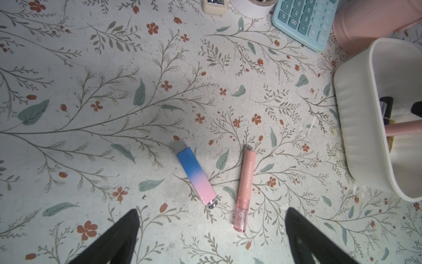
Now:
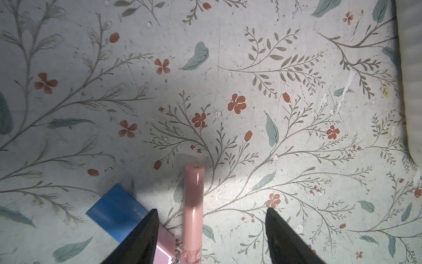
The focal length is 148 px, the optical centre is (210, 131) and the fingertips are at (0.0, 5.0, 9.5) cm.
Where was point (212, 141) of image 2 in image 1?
[242, 136]
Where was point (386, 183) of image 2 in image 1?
[337, 187]
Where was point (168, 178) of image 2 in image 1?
[215, 152]
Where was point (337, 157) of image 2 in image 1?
[308, 163]
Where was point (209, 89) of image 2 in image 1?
[243, 108]
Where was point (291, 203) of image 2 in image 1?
[282, 186]
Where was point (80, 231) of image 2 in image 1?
[158, 173]
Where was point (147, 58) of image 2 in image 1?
[216, 86]
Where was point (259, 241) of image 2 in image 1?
[261, 209]
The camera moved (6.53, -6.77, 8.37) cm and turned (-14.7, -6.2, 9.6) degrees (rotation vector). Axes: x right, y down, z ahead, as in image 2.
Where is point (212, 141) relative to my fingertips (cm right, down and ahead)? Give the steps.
In image 1: (242, 136)
Lens distortion: small
Without the rotation = (242, 136) rotated by (14.7, 6.2, -9.6) degrees = (258, 90)
Shift in y = 90 - 141 = -51 px
Pixels from centre = 90 - 131 = -41 px
Depth = (focal length * move down - pixels from centre * move ahead) / shift = (148 * (-6.77) - (-41) * 8.37) / (-51) = (-1001.96 - (-343.17)) / (-51) = -658.79 / (-51) = 12.9 cm
Right of the camera = (x - centre x) * depth / focal length = (212 - 210) * 12.9 / 148 = 0.2 cm
Down from the camera = (y - centre y) * depth / focal length = (141 - 131) * 12.9 / 148 = 0.9 cm
From the fingertips = (right, down, depth) - fingertips = (0.2, 0.9, 12.9) - (0.0, 5.0, 9.5) = (0.2, -4.1, 3.4) cm
Between the fingers? no
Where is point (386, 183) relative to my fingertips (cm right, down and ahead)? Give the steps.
In image 1: (337, 187)
Lens distortion: small
Without the rotation = (337, 187) rotated by (14.7, 6.2, -9.6) degrees = (366, 126)
Shift in y = 126 - 183 = -57 px
Pixels from centre = 126 - 131 = -5 px
Depth = (focal length * move down - pixels from centre * move ahead) / shift = (148 * (-6.77) - (-5) * 8.37) / (-57) = (-1001.96 - (-41.85)) / (-57) = -960.11 / (-57) = 16.8 cm
Right of the camera ≈ 20.0 cm
Down from the camera ≈ 5.5 cm
From the fingertips = (right, down, depth) - fingertips = (20.0, 5.5, 16.8) - (0.0, 5.0, 9.5) = (20.0, 0.5, 7.3) cm
Between the fingers? no
